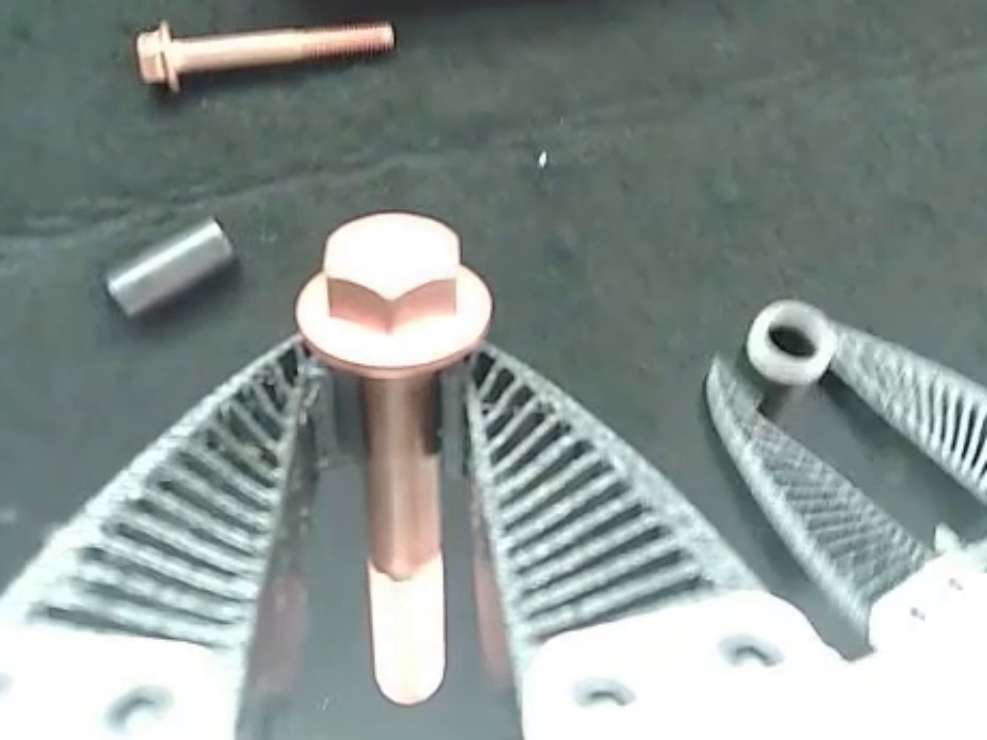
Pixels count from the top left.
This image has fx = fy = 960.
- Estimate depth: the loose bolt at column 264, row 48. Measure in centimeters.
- 29.0 centimeters, roughly.
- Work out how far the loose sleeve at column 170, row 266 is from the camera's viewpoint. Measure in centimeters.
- Close to 27.2 centimeters.
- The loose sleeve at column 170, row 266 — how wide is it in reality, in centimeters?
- 1.5 centimeters wide.
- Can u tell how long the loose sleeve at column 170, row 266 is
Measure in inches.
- Approximately 1.4 inches.
